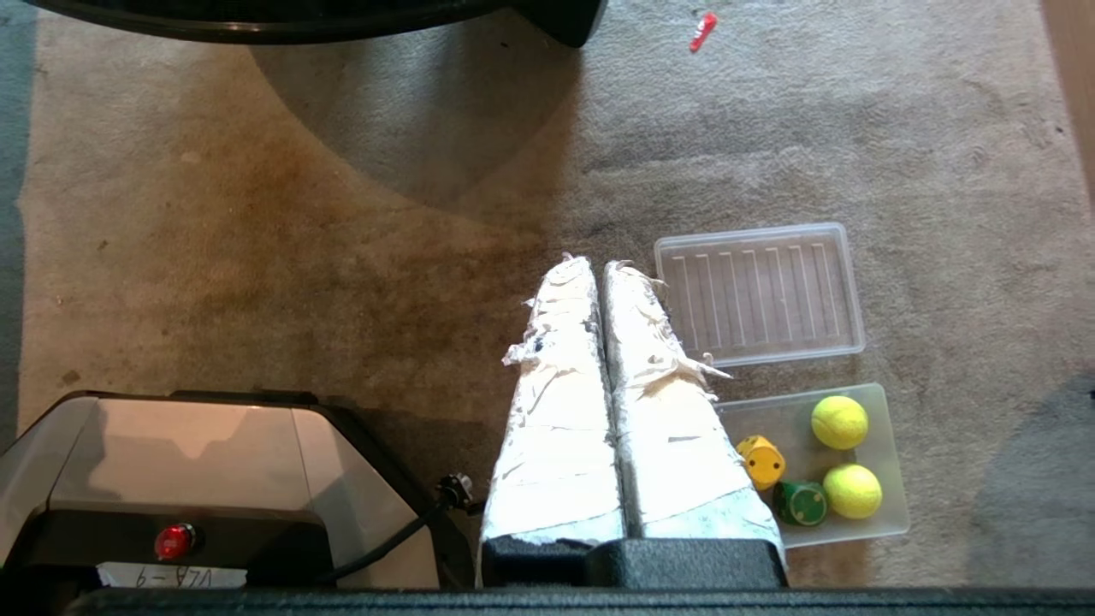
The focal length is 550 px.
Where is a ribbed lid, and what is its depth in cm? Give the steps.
Position in the image: (760, 292)
Opposite edges: (669, 304), (855, 287)
Size in pixels = √((855 − 669)² + (304 − 287)²) = 187 px
True size ≈ 25.8 cm
Distance = focal length × true size / size in pixels = 550 × 25.8 / 187 = 75.9 cm
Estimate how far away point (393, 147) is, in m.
0.78
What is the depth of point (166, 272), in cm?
75.5
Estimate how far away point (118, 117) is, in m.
0.79
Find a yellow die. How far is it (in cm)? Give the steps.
Position in the image: (761, 460)
Opposite edges: (751, 435), (775, 484)
Size in pixels = √((775 − 751)² + (484 − 435)²) = 55 px
True size ≈ 6.3 cm
Distance = focal length × true size / size in pixels = 550 × 6.3 / 55 = 63.0 cm
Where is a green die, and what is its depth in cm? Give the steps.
Position in the image: (800, 503)
Opposite edges: (799, 525), (801, 482)
Size in pixels = √((801 − 799)² + (525 − 482)²) = 43 px
True size ≈ 5.1 cm
Distance = focal length × true size / size in pixels = 550 × 5.1 / 43 = 65.2 cm
